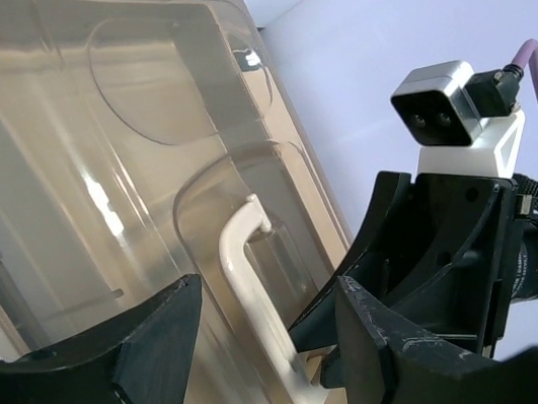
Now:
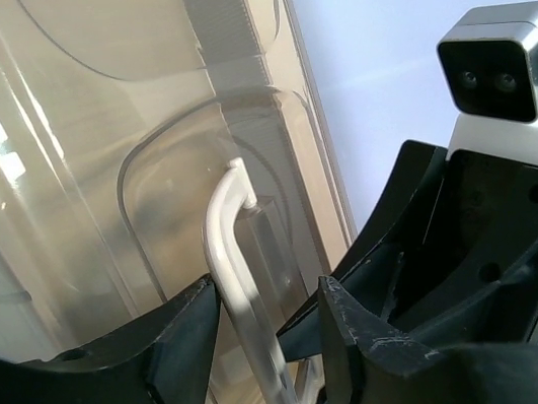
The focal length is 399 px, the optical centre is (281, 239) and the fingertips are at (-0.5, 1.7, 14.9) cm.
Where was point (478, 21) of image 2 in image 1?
[415, 79]
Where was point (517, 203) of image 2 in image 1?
[458, 205]
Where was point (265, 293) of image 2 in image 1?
[284, 297]
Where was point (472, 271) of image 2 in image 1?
[431, 260]
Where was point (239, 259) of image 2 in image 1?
[249, 269]
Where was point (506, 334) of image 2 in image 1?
[471, 308]
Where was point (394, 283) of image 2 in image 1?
[386, 285]
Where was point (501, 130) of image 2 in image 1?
[450, 154]
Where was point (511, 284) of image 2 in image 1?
[463, 266]
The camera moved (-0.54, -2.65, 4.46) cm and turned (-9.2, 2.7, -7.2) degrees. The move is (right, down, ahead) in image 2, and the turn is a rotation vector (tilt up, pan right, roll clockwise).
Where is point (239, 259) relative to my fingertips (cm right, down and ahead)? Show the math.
Same point in image 1: (249, 269)
Lens distortion: small
With the camera's turn undone = (249, 269) rotated by (9.2, -2.7, 7.2) degrees = (230, 199)
Disparity in y = 199 - 259 = -60 px
Pixels from centre = 199 - 239 = -40 px
Depth = (focal length · move down - pixels from centre · move ahead) / disparity = (399 · (-2.65) - (-40) · 4.46) / (-60) = (-1057.35 - (-178.4)) / (-60) = -878.95 / (-60) = 14.6 cm
Right of the camera = (x - centre x) · depth / focal length = (239 - 281) · 14.6 / 399 = -1.5 cm
Down from the camera = (y - centre y) · depth / focal length = (259 - 239) · 14.6 / 399 = 0.7 cm
From the fingertips = (right, down, depth) - fingertips = (-1.5, 0.7, 14.6) - (-0.5, 1.7, 14.9) = (-1.0, -1.0, -0.3) cm
Between the fingers? maybe
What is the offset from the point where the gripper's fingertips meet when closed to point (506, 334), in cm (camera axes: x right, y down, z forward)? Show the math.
Same point in image 1: (471, 308)
Lens distortion: small
With the camera's turn undone = (471, 308) rotated by (9.2, -2.7, 7.2) degrees = (439, 264)
Disparity in y = 264 - 334 = -70 px
Pixels from centre = 264 - 239 = 25 px
Depth = (focal length · move down - pixels from centre · move ahead) / disparity = (399 · (-2.65) - 25 · 4.46) / (-70) = (-1057.35 - 111.5) / (-70) = -1168.85 / (-70) = 16.7 cm
Right of the camera = (x - centre x) · depth / focal length = (506 - 281) · 16.7 / 399 = 9.4 cm
Down from the camera = (y - centre y) · depth / focal length = (334 - 239) · 16.7 / 399 = 4.0 cm
From the fingertips = (right, down, depth) - fingertips = (9.4, 4.0, 16.7) - (-0.5, 1.7, 14.9) = (9.9, 2.3, 1.8) cm
Between the fingers? no
